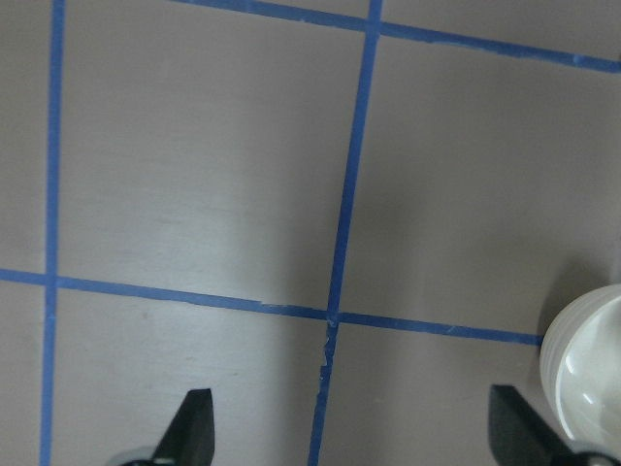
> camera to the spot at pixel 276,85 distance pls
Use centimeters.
35.8
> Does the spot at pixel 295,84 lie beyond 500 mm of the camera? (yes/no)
No
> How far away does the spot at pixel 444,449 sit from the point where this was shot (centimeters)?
41.4
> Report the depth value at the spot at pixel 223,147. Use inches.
14.3
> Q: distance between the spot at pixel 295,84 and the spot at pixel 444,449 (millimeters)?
350
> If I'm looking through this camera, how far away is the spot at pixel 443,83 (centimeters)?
36.3
